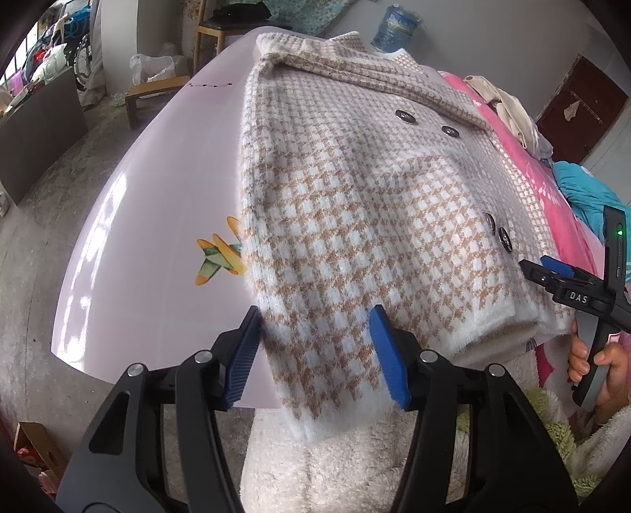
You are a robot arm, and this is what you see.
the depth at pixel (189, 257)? 12.0 centimetres.
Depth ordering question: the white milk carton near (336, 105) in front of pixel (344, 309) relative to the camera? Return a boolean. Not visible.
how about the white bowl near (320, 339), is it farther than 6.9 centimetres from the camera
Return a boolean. No white bowl in this image.
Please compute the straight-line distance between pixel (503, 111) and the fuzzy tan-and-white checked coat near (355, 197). 72.0 centimetres.
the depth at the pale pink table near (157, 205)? 12.8 centimetres.
